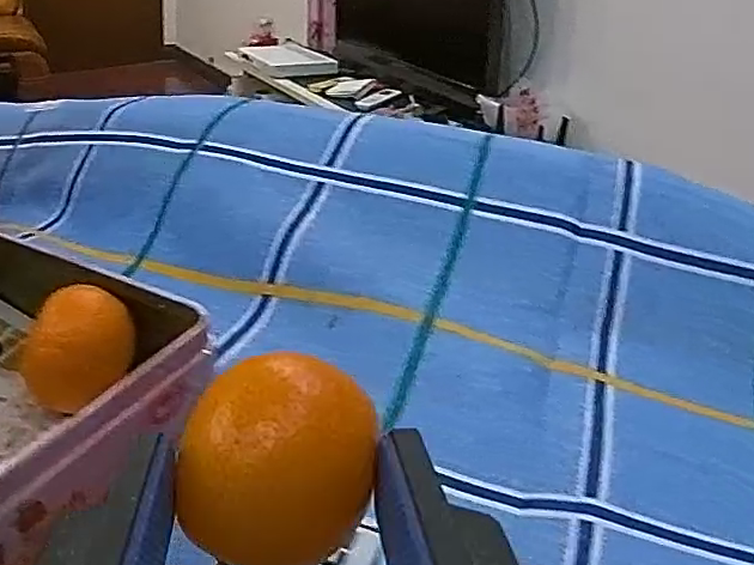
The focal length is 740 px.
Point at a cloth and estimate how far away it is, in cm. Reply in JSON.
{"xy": [710, 406], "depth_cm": 26.3}
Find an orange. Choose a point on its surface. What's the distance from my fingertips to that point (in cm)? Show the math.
Where the fingertips would meet: pixel (275, 464), depth ≈ 12.9 cm
Orange: pixel (277, 443), depth ≈ 11.4 cm
Forward = object depth - fingertip depth = 11.4 - 12.9 = -1.5 cm
Right of the fingertips ≈ 0.0 cm
Down from the fingertips ≈ -0.8 cm
Distance = sqrt(forward^2 + right^2 + down^2) = sqrt((-1.5)^2 + 0.0^2 + (-0.8)^2) = 1.7 cm
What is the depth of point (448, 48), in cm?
179.1
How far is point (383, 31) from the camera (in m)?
2.04
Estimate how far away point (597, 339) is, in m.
0.30
